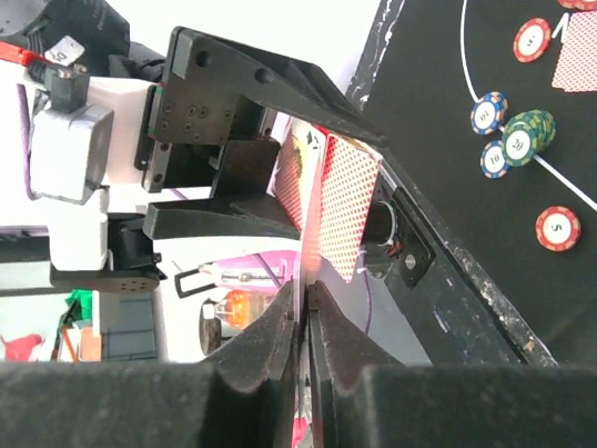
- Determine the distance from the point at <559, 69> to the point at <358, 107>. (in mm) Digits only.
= 369
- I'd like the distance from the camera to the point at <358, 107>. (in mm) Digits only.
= 729
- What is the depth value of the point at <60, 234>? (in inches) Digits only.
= 17.6
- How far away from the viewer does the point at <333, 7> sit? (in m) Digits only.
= 0.710
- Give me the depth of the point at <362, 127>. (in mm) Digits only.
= 245
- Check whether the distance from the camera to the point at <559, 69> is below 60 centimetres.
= yes
